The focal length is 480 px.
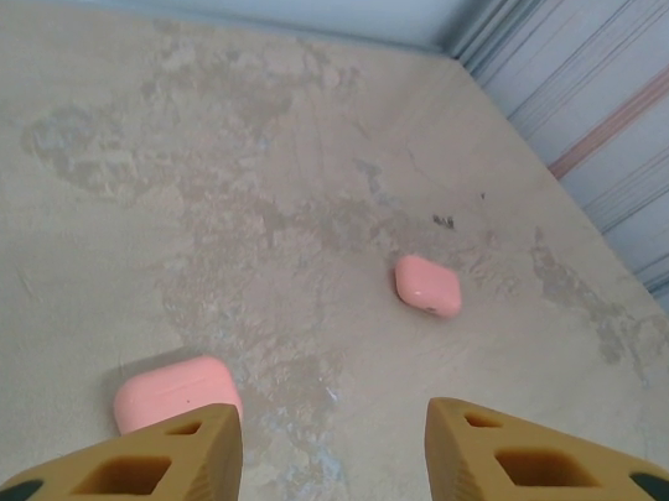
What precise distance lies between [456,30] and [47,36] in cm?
68.2

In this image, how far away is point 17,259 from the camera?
25.1cm

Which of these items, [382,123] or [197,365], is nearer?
[197,365]

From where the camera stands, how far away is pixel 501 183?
1.981 feet

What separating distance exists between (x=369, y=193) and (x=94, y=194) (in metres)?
0.237

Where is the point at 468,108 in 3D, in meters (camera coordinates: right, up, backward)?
(0.193, 0.204, -0.692)

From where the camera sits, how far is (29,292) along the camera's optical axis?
0.245m

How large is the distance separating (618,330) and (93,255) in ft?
1.779

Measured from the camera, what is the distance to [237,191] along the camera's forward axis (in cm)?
36.1

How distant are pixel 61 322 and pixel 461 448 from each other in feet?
0.774

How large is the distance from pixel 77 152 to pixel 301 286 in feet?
0.564

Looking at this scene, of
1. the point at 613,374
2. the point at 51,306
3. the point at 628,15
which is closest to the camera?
the point at 51,306

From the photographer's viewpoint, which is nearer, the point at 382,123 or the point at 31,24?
the point at 31,24

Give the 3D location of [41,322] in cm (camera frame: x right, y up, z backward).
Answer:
(-14.8, -3.6, -24.0)

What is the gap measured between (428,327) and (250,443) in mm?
179

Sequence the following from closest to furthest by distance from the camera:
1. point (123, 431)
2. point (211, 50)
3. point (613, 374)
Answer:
point (123, 431) < point (211, 50) < point (613, 374)

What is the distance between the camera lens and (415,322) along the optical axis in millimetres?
382

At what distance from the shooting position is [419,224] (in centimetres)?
46.1

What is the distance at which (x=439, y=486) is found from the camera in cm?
8.1

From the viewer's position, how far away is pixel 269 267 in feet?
1.104

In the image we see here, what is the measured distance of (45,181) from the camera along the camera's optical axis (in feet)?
0.931

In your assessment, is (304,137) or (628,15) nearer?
(304,137)

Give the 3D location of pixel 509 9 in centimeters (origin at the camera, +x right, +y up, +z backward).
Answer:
(27.9, 38.5, -76.4)
